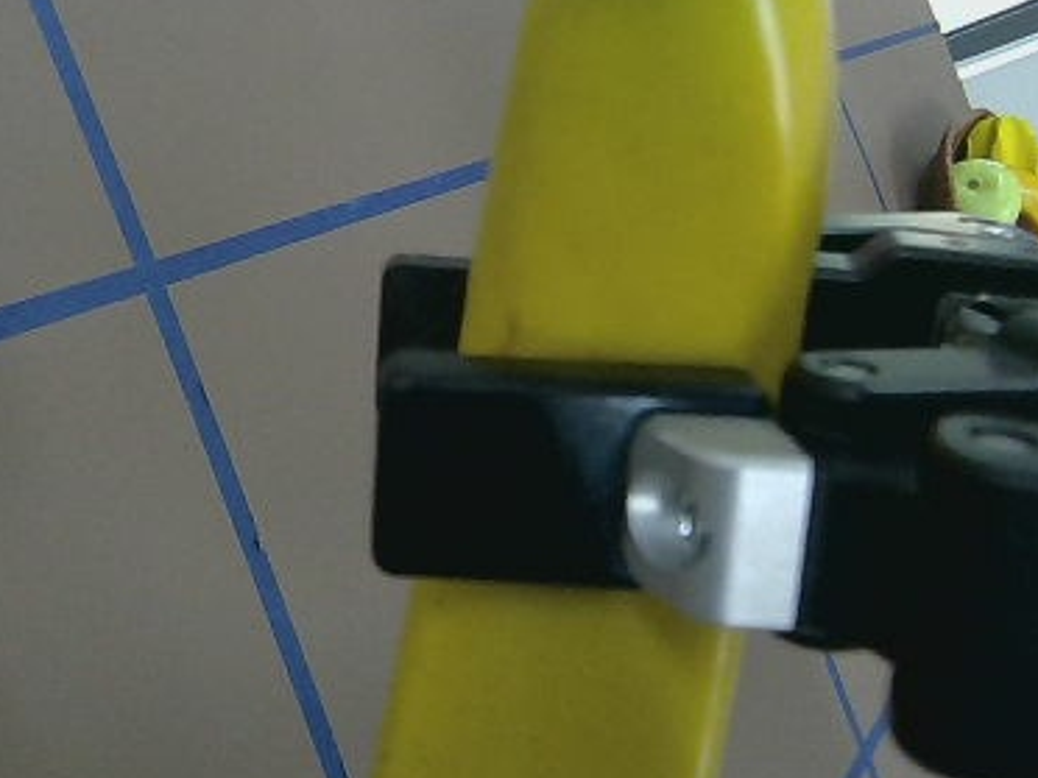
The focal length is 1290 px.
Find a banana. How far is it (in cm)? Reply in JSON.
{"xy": [559, 718], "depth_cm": 12.7}
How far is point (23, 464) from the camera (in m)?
0.400
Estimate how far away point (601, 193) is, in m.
0.125
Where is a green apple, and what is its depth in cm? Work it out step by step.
Position in the image: (986, 191)
Opposite edges: (952, 191), (1022, 191)
Span in the image = 1022 − 952 = 70 px
Real span ≈ 5.9 cm
Distance = focal length × real span ÷ span in the image = 1290 × 5.9 ÷ 70 = 108.7 cm
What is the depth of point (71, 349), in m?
0.426
